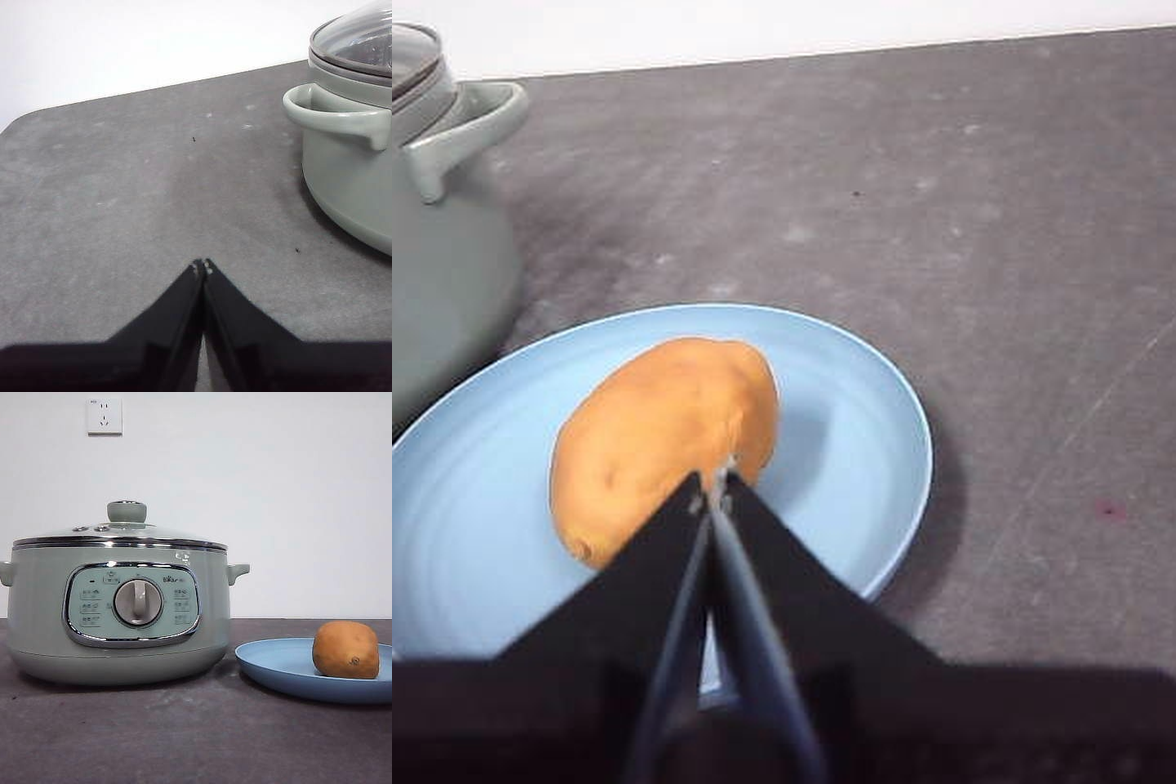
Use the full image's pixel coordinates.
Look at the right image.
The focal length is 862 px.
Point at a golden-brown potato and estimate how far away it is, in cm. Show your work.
Pixel: (665, 439)
Opposite edges: (549, 501), (771, 374)
Apparent size = √((771 − 549)² + (501 − 374)²) = 256 px
Actual size ≈ 8.4 cm
Depth = focal length × actual size / apparent size = 862 × 8.4 / 256 = 28.3 cm
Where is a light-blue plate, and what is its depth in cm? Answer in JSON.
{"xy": [457, 523], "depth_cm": 31.6}
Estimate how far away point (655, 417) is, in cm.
26.8
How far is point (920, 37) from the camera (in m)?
0.742
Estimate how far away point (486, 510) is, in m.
0.320
